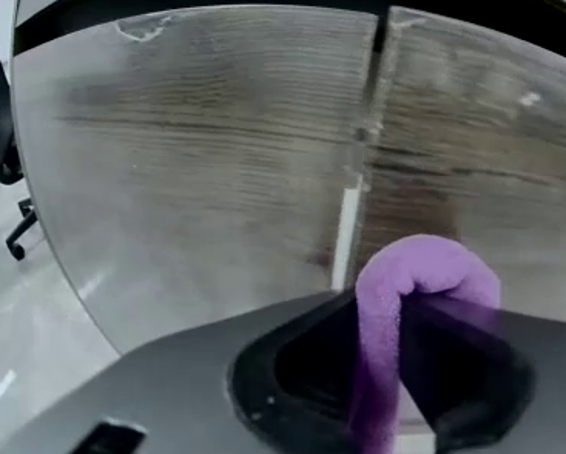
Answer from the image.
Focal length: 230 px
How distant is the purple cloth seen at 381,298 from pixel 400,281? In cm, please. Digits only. 1.0
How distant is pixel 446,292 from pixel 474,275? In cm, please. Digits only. 1.4
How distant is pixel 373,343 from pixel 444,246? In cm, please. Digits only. 5.4
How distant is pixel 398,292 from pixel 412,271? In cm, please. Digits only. 1.1
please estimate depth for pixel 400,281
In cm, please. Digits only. 8.4
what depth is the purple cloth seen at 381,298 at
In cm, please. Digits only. 8.8
